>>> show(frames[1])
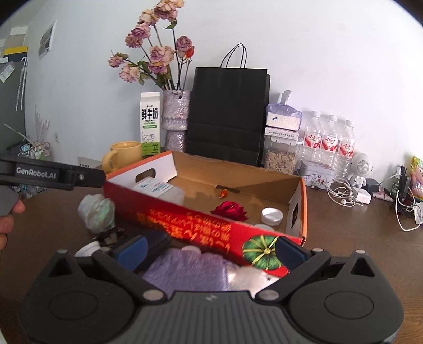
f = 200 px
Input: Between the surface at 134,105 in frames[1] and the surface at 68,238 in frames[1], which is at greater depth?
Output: surface at 134,105 in frames[1]
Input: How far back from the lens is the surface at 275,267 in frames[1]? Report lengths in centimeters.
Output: 22.4
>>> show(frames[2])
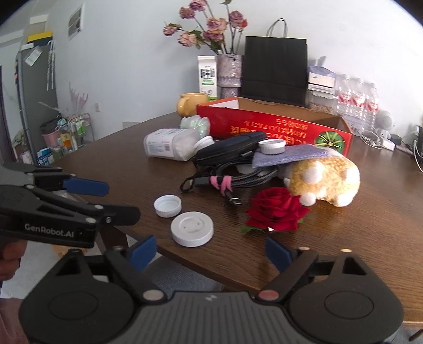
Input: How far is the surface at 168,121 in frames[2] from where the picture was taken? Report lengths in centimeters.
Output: 57.2
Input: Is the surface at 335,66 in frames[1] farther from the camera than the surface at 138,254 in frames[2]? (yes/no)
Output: yes
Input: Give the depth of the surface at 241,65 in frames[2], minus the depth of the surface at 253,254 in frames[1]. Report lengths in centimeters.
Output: 43.9
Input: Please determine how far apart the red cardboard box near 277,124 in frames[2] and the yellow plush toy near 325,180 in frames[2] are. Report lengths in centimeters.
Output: 17.4
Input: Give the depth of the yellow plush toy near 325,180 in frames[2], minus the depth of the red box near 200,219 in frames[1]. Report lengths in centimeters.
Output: -4.3
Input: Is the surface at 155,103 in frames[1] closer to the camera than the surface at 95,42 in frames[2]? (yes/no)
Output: yes
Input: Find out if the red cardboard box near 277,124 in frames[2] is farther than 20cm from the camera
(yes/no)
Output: yes
